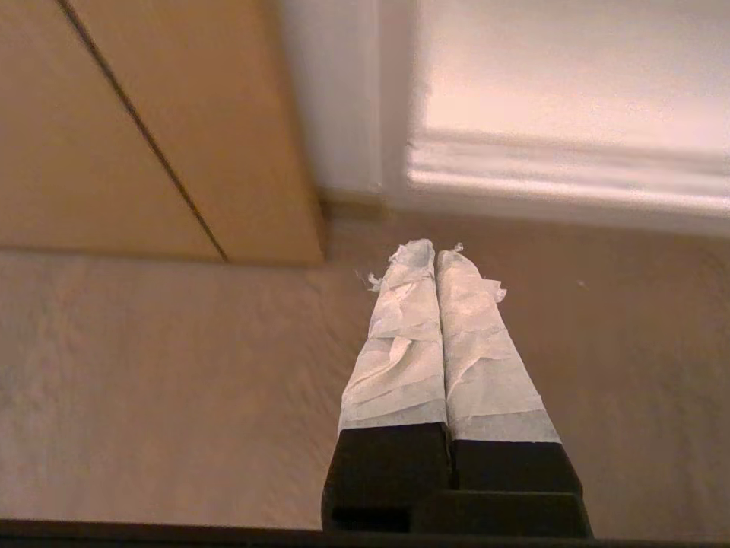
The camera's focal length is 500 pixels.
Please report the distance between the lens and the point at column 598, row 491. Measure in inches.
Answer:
25.6 in
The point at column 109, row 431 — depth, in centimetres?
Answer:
71.6 cm
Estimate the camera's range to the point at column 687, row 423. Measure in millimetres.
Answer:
684 mm
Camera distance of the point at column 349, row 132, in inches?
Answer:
27.0 in
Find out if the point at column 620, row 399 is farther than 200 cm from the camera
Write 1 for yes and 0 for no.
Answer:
0
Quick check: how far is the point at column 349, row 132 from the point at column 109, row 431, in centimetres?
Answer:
54.6 cm
